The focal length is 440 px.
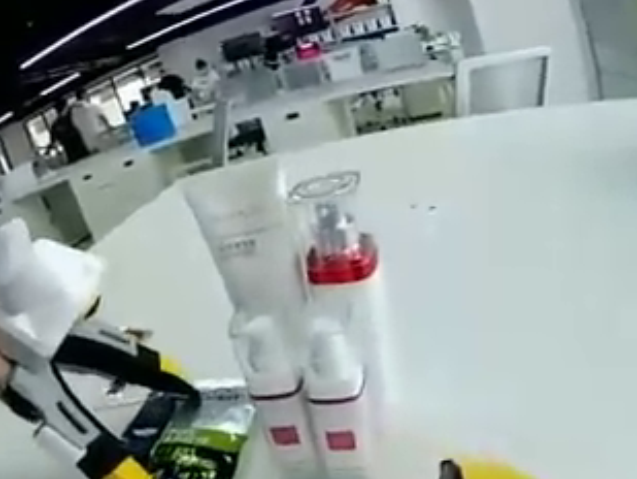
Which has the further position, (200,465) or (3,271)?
(200,465)

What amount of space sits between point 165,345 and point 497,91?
112.8cm

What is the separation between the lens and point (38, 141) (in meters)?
4.670

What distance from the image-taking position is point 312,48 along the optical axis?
184.31 inches

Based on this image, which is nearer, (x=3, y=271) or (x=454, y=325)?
(x=3, y=271)

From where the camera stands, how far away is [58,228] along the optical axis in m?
3.446

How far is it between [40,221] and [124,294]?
346.1 cm

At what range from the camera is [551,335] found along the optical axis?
314mm

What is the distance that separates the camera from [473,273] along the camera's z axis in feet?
1.398

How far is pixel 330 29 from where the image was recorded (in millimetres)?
4677

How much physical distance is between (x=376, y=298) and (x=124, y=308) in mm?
433

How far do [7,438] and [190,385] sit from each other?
0.713 feet

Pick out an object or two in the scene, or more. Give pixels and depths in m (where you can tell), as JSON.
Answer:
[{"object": "pump bottle", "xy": [339, 298]}, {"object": "tube", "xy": [242, 246], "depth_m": 0.244}, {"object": "sachet", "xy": [190, 463], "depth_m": 0.268}]

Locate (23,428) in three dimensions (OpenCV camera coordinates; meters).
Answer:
(-0.287, 0.193, 0.332)

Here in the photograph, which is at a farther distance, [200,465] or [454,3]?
[454,3]

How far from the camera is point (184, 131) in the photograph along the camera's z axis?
2841 mm

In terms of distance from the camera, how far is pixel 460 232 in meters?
0.514

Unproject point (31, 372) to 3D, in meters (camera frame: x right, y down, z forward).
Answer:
(-0.170, 0.081, 0.211)
